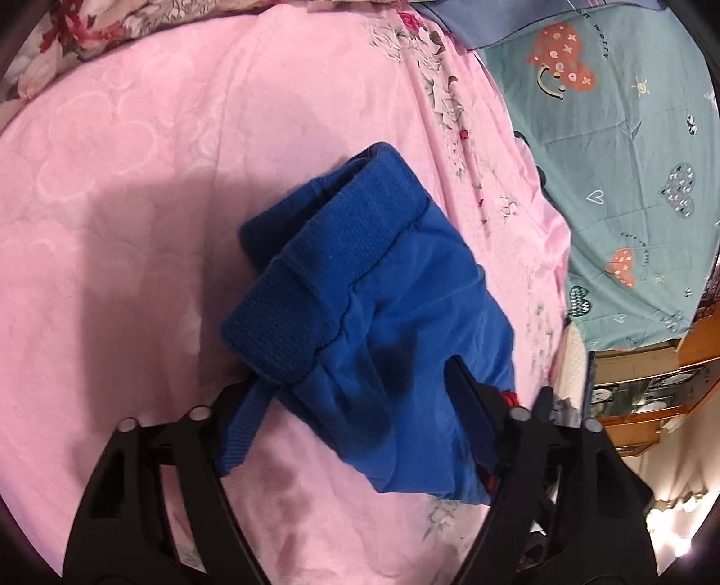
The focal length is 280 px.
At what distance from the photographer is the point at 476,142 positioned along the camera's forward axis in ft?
1.093

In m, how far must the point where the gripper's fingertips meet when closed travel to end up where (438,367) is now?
0.050

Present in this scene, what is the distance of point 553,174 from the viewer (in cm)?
48.6

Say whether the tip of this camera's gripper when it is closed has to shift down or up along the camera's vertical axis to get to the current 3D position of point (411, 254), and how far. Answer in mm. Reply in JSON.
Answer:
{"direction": "up", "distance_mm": 49}

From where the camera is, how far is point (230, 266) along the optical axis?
0.112 m

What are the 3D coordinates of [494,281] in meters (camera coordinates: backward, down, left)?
(-0.330, -0.007, -0.175)

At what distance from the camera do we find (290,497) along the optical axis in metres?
0.104

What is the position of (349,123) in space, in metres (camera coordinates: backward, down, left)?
(-0.174, -0.117, 0.007)

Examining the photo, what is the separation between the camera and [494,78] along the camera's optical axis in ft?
1.363

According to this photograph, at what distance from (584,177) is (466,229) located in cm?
47.6

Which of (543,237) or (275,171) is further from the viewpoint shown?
(543,237)

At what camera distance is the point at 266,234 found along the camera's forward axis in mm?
110

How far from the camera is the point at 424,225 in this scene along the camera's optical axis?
0.399ft

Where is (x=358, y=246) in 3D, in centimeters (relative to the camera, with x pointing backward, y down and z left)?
(-10.4, -1.5, 0.0)

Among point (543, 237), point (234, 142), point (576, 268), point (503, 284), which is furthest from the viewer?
point (576, 268)

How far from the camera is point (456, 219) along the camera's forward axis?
26.6 centimetres

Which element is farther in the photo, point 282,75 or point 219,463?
point 282,75

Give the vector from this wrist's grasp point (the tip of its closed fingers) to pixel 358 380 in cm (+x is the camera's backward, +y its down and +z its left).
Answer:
(2.4, 0.2, 0.0)

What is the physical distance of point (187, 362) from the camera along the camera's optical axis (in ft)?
0.295

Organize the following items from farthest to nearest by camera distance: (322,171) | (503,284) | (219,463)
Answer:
1. (503,284)
2. (322,171)
3. (219,463)

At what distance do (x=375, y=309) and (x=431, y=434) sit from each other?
0.287ft

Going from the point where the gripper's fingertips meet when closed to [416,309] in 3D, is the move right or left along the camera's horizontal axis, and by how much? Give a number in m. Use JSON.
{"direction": "right", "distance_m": 0.028}

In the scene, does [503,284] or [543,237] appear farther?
[543,237]

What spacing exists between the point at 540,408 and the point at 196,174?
71.9 cm

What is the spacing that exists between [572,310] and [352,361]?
3.315 ft

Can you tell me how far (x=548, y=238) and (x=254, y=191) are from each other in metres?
0.650

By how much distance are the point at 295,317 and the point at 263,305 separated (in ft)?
0.036
